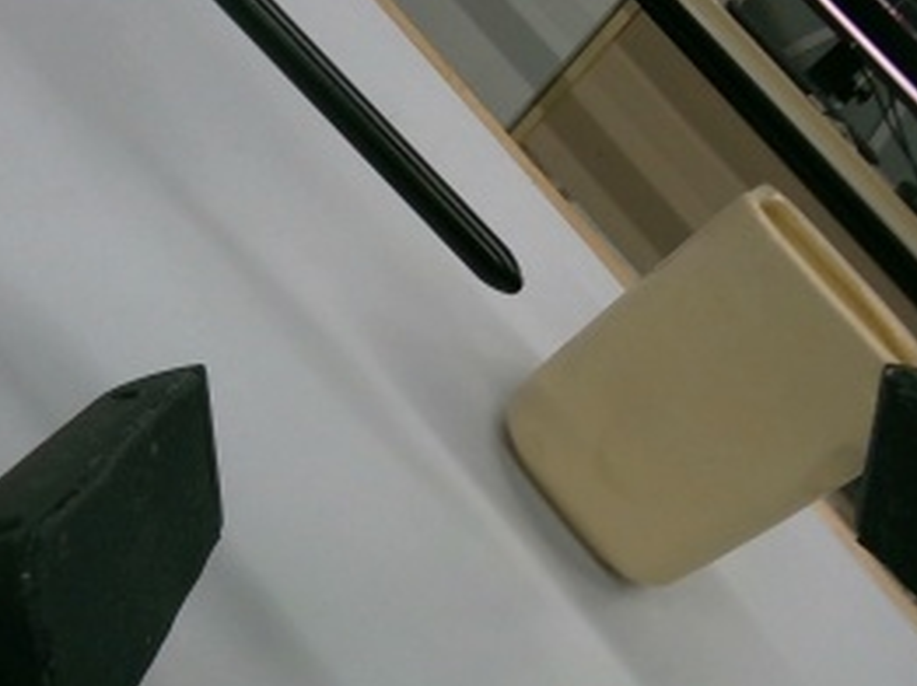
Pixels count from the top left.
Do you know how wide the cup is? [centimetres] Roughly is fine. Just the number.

8

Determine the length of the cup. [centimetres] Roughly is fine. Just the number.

13

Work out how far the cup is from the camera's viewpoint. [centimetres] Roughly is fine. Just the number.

22

